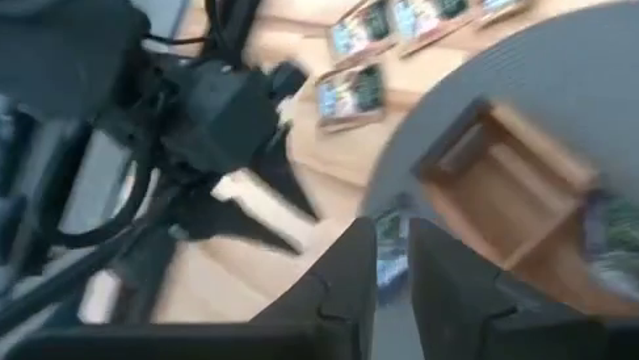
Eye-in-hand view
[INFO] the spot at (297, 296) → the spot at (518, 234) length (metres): 0.254
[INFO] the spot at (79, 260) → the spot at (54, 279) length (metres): 0.028
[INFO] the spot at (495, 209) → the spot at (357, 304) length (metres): 0.256
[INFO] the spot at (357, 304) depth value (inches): 2.5
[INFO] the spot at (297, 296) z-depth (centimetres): 6.6
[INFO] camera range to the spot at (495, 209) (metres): 0.291
